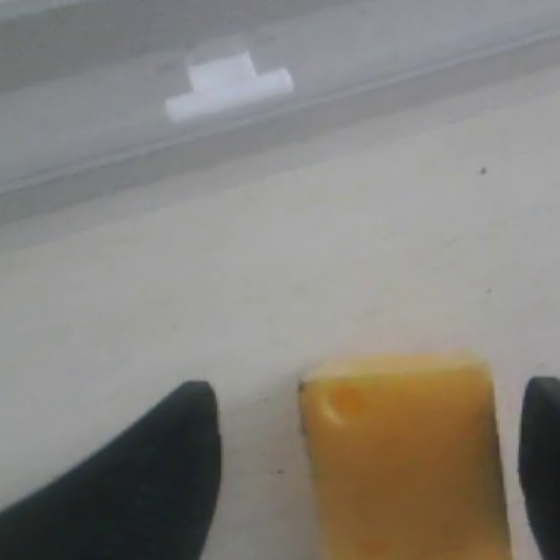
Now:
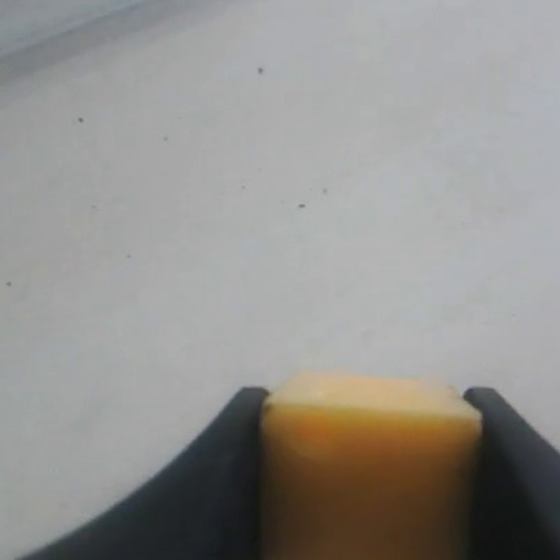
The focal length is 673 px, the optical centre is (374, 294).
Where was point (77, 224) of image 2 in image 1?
[452, 276]
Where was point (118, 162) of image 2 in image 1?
[515, 198]
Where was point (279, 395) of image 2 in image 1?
moved
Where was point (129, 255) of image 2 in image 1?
[518, 337]
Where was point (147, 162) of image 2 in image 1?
[555, 204]
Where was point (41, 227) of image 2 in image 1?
[406, 271]
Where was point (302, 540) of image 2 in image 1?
moved
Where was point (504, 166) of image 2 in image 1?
out of view
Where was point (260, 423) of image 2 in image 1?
on the gripper
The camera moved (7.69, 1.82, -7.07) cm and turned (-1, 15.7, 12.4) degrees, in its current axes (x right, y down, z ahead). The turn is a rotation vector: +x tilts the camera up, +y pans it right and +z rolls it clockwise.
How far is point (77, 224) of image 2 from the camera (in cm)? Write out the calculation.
In image 1: (452, 276)
Lens distortion: small
Corrected for the turn = (452, 276) rotated by (1, -15.7, -12.4) degrees = (261, 268)
Parallax in x = 261 − 77 = 184 px
Pixels from centre = 261 − 374 = -113 px
Depth = (focal length × move right − pixels from centre × move ahead) / parallax = (673 × 7.69 − (-113) × (-7.07)) / 184 = (5175.37 − 798.91) / 184 = 4376.46 / 184 = 23.8 cm
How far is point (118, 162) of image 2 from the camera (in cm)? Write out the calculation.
In image 1: (515, 198)
Lens distortion: small
Corrected for the turn = (515, 198) rotated by (1, -15.7, -12.4) degrees = (305, 180)
Parallax in x = 305 − 118 = 187 px
Pixels from centre = 305 − 374 = -69 px
Depth = (focal length × move right − pixels from centre × move ahead) / parallax = (673 × 7.69 − (-69) × (-7.07)) / 187 = (5175.37 − 487.83) / 187 = 4687.54 / 187 = 25.1 cm
